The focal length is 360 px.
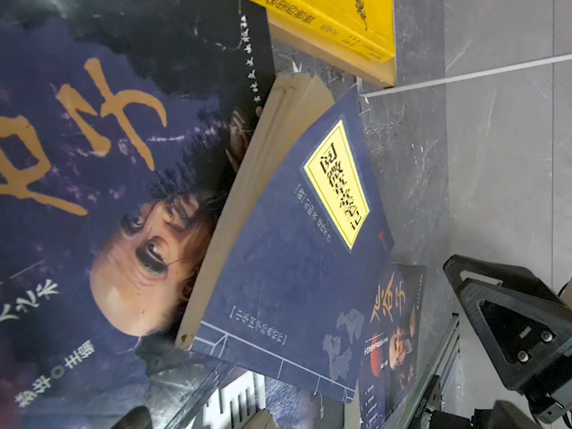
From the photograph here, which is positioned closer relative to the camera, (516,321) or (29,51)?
(29,51)

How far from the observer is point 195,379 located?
14.8 cm

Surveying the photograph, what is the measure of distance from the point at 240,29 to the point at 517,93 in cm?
68.7

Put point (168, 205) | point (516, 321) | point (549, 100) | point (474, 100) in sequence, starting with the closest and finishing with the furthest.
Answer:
1. point (168, 205)
2. point (516, 321)
3. point (549, 100)
4. point (474, 100)

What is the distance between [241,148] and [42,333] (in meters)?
0.10

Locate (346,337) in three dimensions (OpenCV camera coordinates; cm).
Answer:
(4.5, 8.4, 25.7)

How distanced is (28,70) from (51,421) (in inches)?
3.65

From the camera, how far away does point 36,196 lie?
0.11 meters

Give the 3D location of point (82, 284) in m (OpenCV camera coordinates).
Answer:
(-0.062, 0.020, 0.118)

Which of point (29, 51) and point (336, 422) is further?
point (336, 422)

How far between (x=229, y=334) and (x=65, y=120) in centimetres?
9.2

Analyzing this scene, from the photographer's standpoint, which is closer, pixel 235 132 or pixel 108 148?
pixel 108 148

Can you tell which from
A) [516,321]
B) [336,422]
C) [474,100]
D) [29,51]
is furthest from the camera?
[474,100]

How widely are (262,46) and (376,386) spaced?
11.43 inches

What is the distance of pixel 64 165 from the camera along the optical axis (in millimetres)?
116

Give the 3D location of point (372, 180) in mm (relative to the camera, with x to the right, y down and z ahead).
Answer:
(60, -22, 242)

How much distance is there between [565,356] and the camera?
224 mm

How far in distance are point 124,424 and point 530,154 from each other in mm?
772

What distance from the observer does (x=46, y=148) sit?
0.370ft

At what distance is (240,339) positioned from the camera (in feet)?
0.52

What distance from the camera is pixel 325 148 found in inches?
7.35

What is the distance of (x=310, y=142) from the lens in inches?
6.90

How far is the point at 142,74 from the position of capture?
5.26 inches
